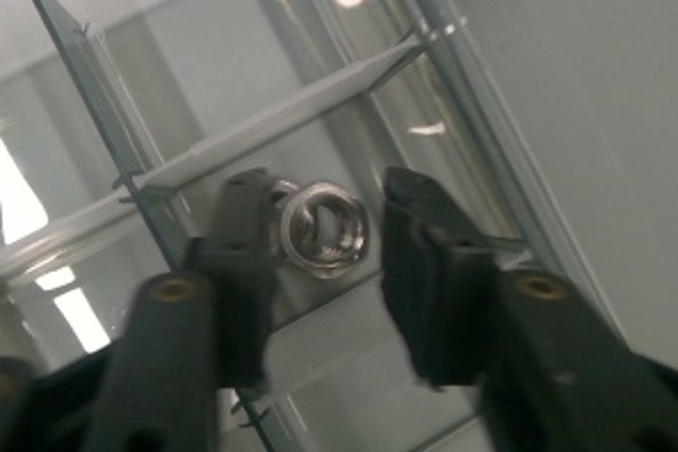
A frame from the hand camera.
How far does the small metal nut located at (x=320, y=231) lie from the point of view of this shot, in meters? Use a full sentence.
The distance from the camera to the small metal nut located at (x=320, y=231) is 0.124 meters.
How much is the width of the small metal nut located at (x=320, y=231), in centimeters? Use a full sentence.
A gripper closing on the small metal nut located at (x=320, y=231) needs an opening of about 2.2 centimeters.
